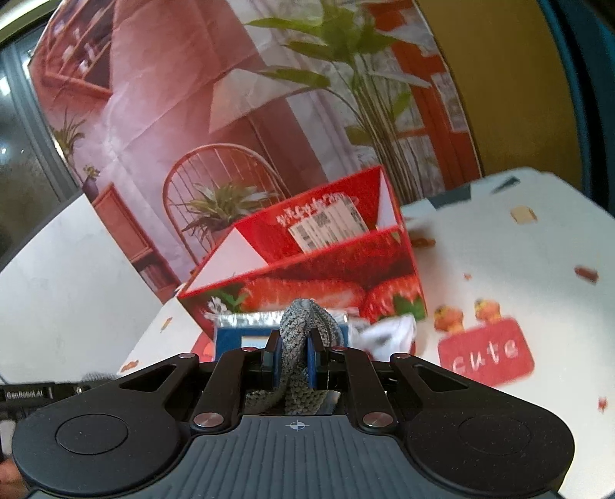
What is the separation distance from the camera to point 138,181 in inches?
31.54

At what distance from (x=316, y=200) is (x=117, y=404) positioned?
0.46 metres

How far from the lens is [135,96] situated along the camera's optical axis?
0.63m

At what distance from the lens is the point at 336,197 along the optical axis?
46.9cm

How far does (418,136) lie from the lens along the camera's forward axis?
0.57 meters

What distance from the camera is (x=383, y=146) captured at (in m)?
0.61

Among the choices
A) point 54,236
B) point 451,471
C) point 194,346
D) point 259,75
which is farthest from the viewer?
point 54,236

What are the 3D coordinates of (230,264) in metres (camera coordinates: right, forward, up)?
(-0.111, 0.492, 0.007)

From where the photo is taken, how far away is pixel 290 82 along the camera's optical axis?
22.26 inches

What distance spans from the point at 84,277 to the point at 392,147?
4.230ft

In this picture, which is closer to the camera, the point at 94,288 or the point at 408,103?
the point at 408,103

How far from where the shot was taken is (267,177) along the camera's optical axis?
0.72m

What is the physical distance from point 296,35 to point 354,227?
46.5 cm

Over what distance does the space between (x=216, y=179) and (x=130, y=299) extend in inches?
31.44

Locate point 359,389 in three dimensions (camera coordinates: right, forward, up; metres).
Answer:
(0.017, 0.069, -0.032)

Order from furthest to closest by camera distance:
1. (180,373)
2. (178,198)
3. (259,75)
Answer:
(178,198), (259,75), (180,373)

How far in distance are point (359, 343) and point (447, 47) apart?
638mm

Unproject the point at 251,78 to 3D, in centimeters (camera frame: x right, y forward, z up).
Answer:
(-10.2, 57.1, 45.2)

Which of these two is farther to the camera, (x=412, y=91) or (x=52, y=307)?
(x=52, y=307)

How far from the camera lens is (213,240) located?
87.7 centimetres

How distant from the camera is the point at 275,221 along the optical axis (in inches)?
20.49

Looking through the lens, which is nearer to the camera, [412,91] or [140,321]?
[412,91]

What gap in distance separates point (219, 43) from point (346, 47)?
306 mm
